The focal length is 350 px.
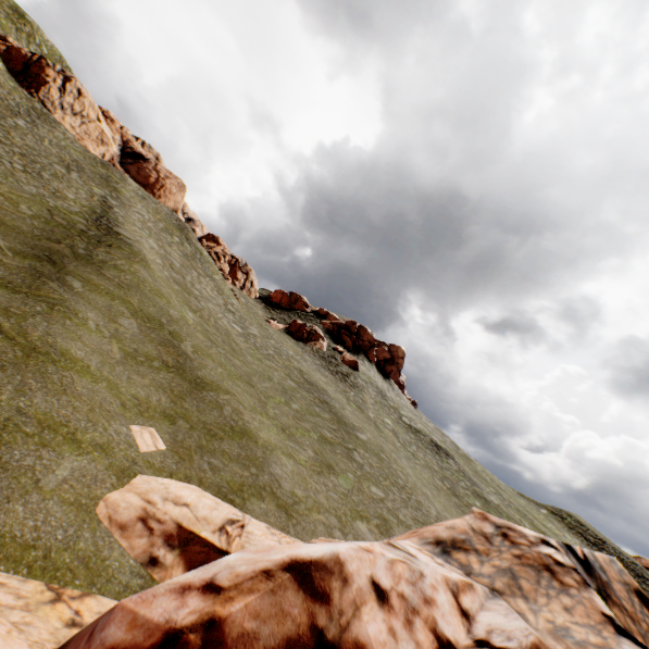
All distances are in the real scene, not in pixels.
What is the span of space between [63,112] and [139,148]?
378 inches

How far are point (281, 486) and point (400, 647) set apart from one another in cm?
995

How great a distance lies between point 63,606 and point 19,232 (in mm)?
16989

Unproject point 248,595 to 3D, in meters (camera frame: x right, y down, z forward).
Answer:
(-0.85, 3.03, 3.88)

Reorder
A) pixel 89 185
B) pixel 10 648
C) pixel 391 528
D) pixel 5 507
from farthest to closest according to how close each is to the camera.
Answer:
pixel 89 185, pixel 391 528, pixel 5 507, pixel 10 648

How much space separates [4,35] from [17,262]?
182 ft

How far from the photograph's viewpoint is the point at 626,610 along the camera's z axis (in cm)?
840

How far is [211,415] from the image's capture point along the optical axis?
15013 mm

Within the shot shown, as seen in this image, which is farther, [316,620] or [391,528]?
[391,528]

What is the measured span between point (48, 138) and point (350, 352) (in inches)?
1716

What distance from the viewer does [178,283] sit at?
27.1m

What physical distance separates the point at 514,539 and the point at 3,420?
12.3m

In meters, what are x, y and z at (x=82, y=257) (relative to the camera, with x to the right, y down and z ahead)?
(-12.46, -3.45, 18.04)

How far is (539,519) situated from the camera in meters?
48.8

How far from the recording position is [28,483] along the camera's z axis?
7180 mm

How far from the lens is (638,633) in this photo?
7978 millimetres

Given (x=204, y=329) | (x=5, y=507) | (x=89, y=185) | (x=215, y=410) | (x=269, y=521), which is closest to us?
(x=5, y=507)

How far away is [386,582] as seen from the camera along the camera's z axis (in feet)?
16.4

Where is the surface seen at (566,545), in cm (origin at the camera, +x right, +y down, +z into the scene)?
(629, 574, 895)

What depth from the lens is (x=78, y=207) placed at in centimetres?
2435

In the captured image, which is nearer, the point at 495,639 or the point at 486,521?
the point at 495,639

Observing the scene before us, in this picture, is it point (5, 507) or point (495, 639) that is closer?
point (495, 639)

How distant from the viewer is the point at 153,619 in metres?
3.61
